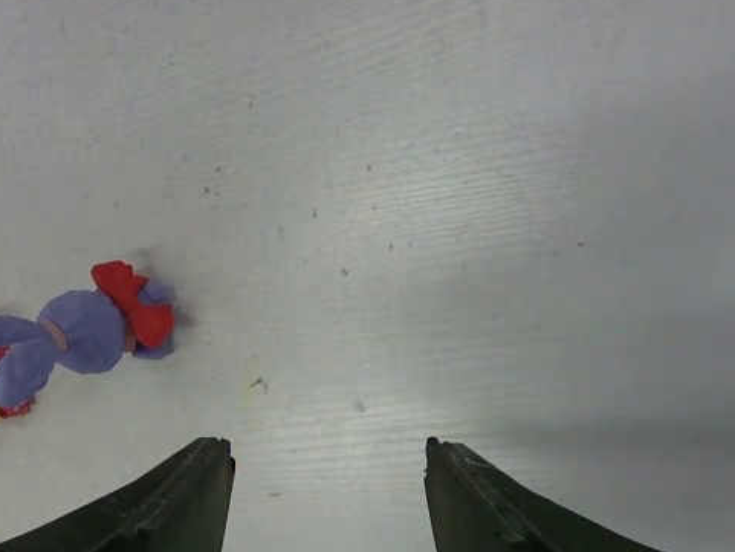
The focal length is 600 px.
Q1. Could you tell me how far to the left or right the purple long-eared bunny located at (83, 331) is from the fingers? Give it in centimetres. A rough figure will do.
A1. Estimate: 9 centimetres to the left.

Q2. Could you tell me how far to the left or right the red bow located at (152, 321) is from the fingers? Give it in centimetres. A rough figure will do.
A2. Estimate: 7 centimetres to the left.

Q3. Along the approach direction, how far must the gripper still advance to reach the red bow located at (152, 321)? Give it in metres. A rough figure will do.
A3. 0.09 metres or so.

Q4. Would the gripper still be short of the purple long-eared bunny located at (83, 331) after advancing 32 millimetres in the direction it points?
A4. Yes.

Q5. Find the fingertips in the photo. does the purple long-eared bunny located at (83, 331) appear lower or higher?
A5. The purple long-eared bunny located at (83, 331) is higher in the photo.

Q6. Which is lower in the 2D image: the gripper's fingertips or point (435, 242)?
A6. In the 2D image, the gripper's fingertips appear lower than point (435, 242).

